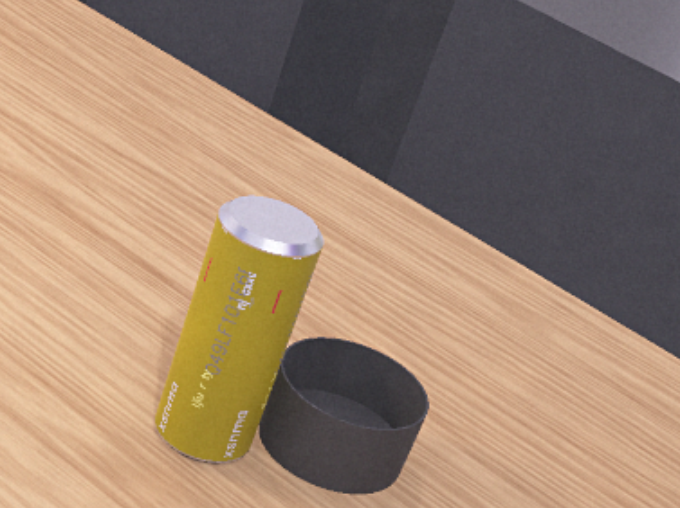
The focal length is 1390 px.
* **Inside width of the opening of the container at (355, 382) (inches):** 3.2
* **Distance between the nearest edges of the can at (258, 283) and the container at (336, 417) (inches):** 0.3
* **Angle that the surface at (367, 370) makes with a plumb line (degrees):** 0
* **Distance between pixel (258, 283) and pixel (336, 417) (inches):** 5.6
